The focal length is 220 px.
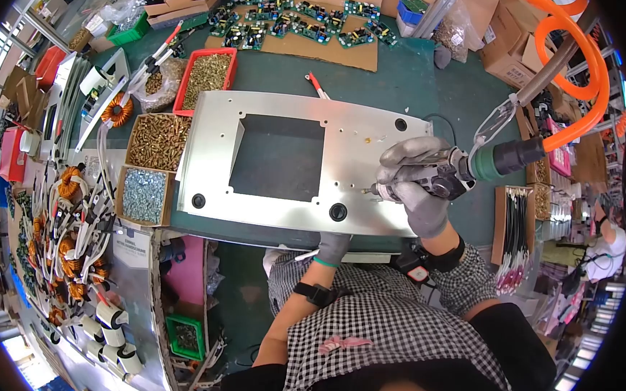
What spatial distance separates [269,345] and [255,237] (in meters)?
0.242

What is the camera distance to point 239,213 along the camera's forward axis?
0.352 metres

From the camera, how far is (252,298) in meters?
1.297

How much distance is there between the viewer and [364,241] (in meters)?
0.503

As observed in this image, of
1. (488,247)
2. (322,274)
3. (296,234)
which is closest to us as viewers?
(322,274)

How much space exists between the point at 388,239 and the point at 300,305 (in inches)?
11.31

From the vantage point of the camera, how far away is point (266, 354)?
279 mm

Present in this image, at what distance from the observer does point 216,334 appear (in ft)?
3.434

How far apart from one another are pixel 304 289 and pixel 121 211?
527 mm

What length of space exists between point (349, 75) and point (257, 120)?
280 millimetres

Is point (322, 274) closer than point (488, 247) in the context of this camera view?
Yes

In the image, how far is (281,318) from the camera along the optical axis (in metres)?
0.346

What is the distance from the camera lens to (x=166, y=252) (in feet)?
2.249

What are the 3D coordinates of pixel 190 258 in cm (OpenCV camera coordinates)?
(-53.6, 28.6, 84.9)

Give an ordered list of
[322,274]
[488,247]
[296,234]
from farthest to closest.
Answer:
[488,247] → [296,234] → [322,274]

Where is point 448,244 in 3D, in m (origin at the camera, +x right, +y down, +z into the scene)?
(0.184, 0.068, 0.256)

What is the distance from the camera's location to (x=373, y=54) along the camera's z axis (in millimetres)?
541

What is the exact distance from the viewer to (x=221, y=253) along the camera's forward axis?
1138mm

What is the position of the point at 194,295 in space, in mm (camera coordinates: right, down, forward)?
(-538, 471, 842)

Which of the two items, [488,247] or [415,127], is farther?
[488,247]

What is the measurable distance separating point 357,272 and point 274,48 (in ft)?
2.046

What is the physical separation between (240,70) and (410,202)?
0.547 metres
